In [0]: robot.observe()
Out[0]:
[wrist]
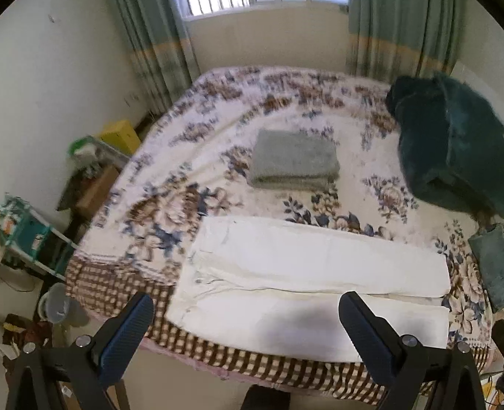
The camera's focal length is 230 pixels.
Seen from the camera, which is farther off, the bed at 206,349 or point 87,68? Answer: My answer is point 87,68.
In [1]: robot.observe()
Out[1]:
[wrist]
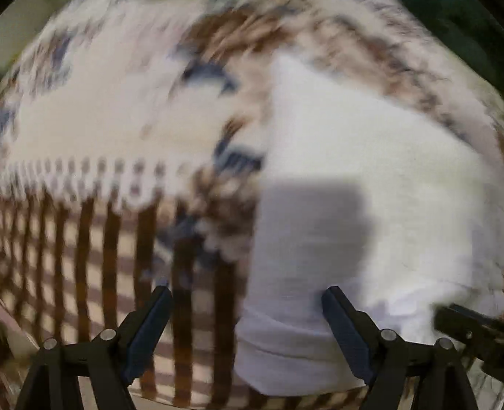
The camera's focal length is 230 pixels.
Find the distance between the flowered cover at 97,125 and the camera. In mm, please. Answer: The camera is 178 millimetres from the flowered cover at 97,125.
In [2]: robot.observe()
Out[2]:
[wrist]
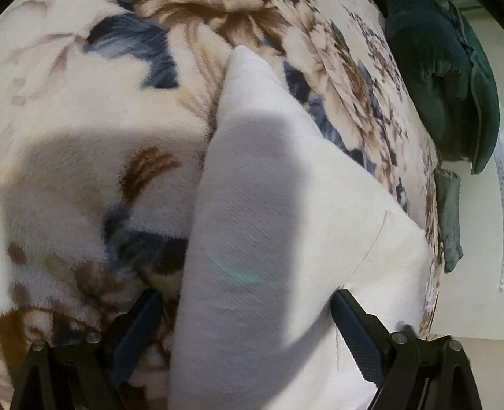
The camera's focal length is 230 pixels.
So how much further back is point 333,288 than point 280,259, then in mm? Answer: Estimated 21 millimetres.
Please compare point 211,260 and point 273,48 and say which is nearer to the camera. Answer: Point 211,260 is closer.
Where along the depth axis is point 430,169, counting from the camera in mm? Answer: It's roughly 473 millimetres from the lens.
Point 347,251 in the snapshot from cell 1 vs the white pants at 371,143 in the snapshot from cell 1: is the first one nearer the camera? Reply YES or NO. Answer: YES
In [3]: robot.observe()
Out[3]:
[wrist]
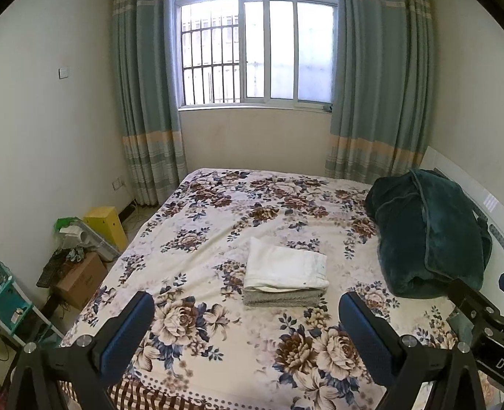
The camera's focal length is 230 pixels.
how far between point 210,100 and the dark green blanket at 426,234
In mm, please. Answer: Looks like 2040 millimetres.
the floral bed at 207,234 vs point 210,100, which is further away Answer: Point 210,100, it's more distant.
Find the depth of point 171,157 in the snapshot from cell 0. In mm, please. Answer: That's 958 millimetres.
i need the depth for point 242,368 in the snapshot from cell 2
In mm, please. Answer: Approximately 72 millimetres.
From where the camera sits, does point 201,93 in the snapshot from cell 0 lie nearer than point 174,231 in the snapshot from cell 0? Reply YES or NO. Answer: NO
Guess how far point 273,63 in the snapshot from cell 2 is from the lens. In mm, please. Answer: It's about 141 millimetres away.
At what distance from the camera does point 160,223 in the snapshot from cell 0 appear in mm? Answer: Maybe 755 millimetres.
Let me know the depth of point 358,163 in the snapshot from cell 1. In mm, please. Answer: Estimated at 157 millimetres.
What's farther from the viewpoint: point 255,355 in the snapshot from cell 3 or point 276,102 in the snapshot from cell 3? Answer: Point 276,102 in the snapshot from cell 3, by depth.
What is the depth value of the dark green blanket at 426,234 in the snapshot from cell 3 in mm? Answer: Around 727 millimetres.
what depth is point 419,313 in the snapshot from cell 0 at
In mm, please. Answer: Close to 467 millimetres.
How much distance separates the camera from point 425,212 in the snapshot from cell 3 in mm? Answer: That's 807 millimetres.
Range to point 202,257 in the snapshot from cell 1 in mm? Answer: Its depth is about 151 millimetres.
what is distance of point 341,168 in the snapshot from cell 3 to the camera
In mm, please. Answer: 1788 millimetres from the camera.
